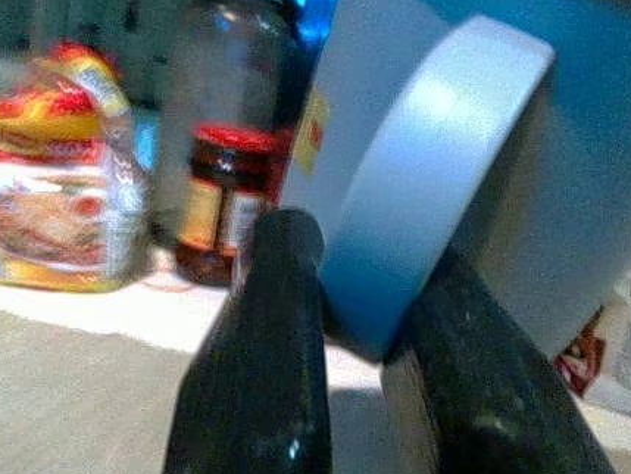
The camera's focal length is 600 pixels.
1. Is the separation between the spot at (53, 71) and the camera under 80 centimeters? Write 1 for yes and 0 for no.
1
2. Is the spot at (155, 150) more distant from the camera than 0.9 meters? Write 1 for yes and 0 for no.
0
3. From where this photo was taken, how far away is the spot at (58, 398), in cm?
approx. 24.5 centimeters
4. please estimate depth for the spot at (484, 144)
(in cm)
approx. 7.4 centimeters
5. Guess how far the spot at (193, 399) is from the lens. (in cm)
approx. 6.3 centimeters
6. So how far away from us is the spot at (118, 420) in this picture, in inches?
approx. 9.4 inches
